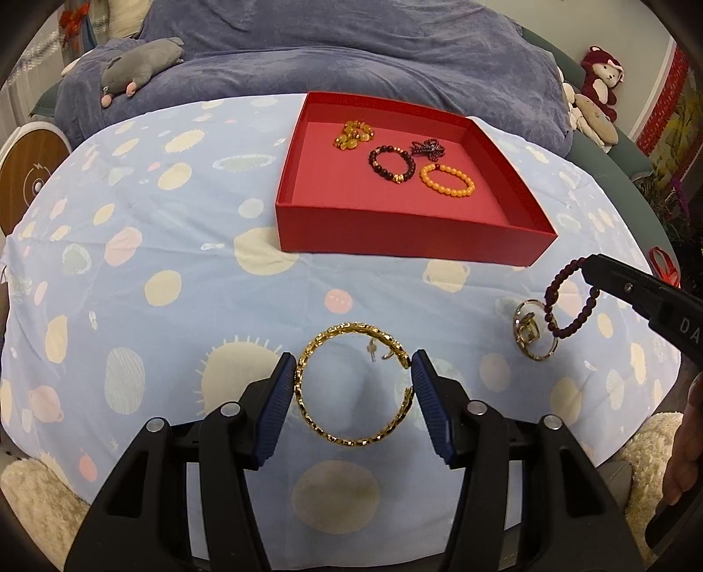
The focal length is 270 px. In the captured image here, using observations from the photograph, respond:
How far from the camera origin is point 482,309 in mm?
202

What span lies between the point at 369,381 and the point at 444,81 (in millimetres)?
1058

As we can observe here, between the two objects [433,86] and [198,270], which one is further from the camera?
[433,86]

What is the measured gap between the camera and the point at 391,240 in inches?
7.74

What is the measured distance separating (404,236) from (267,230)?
0.363ft

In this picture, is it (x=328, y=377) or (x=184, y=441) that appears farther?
(x=328, y=377)

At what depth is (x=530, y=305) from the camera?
8.34 inches

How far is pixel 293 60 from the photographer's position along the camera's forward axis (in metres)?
0.678

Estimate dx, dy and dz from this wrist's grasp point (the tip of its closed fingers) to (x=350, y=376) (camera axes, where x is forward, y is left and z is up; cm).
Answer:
(3.2, 0.0, -2.2)

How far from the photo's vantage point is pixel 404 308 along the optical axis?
19.3 centimetres

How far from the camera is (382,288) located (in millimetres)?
199

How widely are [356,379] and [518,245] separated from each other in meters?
0.176

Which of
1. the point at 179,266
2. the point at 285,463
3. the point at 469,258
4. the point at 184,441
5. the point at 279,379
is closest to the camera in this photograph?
the point at 184,441

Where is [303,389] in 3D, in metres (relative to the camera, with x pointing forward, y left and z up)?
(0.155, 0.029, -0.063)

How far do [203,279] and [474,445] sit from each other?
7.76 inches

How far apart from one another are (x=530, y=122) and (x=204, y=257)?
123.9cm

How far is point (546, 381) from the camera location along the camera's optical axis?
17.4 centimetres

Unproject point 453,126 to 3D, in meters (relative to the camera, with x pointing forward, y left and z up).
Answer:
(0.332, -0.151, 0.237)

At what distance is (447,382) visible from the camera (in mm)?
91

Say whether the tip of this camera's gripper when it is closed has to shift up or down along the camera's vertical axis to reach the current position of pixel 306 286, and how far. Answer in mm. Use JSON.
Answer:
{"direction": "up", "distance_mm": 34}

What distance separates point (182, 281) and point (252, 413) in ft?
0.488

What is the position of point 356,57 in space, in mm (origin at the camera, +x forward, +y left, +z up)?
(737, -17, 845)

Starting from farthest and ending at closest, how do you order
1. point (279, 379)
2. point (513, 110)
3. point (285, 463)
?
point (513, 110), point (285, 463), point (279, 379)

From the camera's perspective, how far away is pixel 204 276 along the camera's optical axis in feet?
0.603

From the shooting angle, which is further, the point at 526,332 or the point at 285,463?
the point at 526,332

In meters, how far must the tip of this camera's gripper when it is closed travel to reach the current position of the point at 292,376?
0.031

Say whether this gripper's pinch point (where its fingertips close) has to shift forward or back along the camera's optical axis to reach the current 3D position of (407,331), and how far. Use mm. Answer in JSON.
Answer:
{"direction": "forward", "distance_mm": 54}
